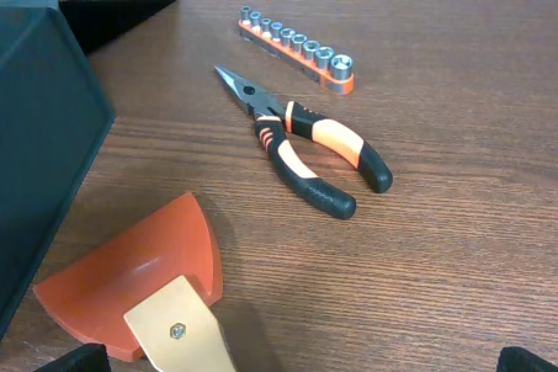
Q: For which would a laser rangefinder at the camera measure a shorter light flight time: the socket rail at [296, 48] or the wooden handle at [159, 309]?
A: the wooden handle
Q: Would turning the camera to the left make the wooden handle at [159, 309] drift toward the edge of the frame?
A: no
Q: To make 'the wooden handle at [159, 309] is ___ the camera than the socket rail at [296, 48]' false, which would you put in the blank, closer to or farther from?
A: farther from
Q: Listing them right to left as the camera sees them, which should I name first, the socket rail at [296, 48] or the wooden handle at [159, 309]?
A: the socket rail
